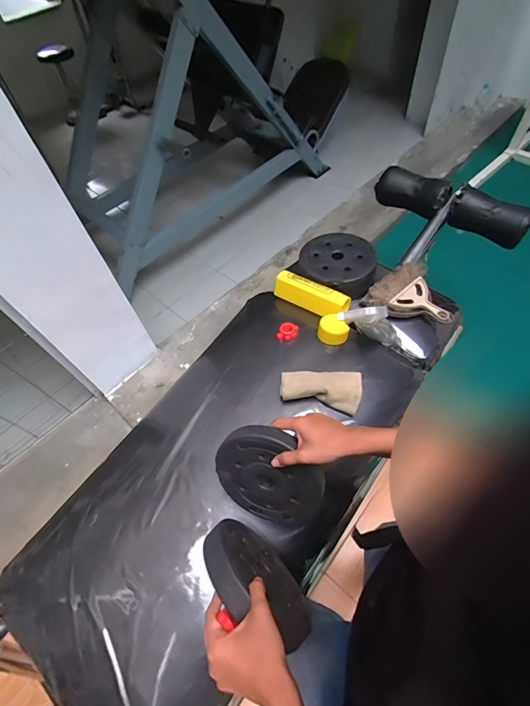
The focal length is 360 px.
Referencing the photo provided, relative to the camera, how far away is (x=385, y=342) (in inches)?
31.94

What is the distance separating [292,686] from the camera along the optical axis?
1.144 ft

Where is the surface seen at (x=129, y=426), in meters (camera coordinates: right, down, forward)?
(-0.529, 0.288, 1.408)

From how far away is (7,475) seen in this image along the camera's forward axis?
4.305 ft

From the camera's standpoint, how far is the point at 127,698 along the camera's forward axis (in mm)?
540

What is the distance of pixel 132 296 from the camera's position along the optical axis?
2.071 meters

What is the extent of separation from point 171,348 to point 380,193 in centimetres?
101.8

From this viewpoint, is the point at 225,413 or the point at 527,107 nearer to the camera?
the point at 225,413

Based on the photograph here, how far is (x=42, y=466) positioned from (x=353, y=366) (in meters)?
1.233

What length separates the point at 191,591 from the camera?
58.7cm

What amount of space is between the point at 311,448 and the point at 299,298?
0.448 metres

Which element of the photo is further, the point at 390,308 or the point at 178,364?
the point at 178,364

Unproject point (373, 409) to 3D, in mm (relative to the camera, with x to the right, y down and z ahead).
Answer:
(212, 110, 704)

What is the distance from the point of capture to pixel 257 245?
89.62 inches

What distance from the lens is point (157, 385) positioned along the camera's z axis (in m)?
1.462

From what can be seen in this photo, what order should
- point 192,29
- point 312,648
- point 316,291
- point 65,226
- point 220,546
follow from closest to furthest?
point 220,546, point 312,648, point 316,291, point 65,226, point 192,29

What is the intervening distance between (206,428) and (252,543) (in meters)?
0.244

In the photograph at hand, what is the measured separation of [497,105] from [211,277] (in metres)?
1.927

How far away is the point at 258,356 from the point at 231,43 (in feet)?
5.488

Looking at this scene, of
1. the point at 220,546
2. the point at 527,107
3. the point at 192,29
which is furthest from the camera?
the point at 527,107

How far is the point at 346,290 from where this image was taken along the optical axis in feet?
2.699

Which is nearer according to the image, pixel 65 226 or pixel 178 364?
pixel 65 226

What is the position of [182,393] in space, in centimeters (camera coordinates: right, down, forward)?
(-17.4, 8.5, 75.3)
